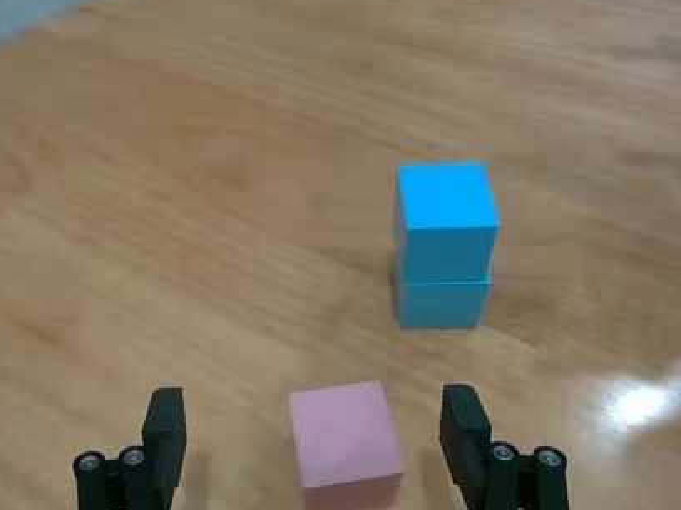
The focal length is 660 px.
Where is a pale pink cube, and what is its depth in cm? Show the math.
Pixel: (343, 443)
Opposite edges: (297, 457), (398, 440)
Size in pixels = √((398 - 297)² + (457 - 440)²) = 102 px
Actual size ≈ 3.0 cm
Depth = focal length × actual size / size in pixels = 660 × 3.0 / 102 = 19.4 cm
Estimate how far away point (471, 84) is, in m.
0.347
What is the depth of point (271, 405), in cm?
23.7
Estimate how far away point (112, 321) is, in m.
0.264
